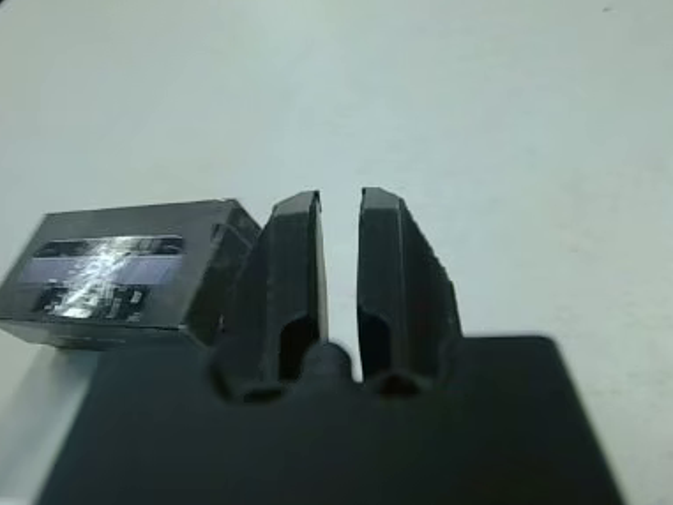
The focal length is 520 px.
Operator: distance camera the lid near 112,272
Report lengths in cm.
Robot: 21.1
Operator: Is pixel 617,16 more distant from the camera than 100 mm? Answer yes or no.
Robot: yes
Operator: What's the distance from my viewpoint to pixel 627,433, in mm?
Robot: 130
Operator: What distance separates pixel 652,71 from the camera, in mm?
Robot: 188
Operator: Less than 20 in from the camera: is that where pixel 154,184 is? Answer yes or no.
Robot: yes
